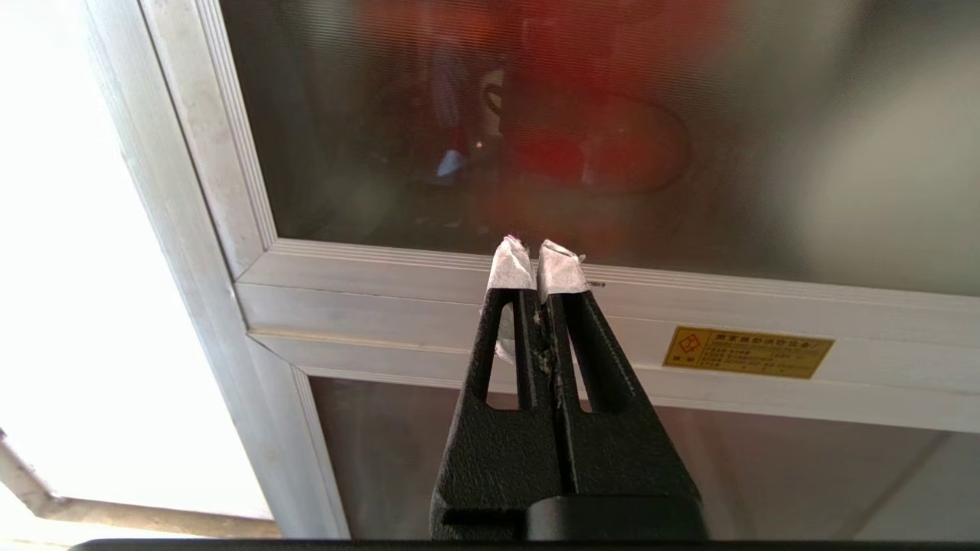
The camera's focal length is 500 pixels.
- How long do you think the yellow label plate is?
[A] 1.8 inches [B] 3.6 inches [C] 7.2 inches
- B
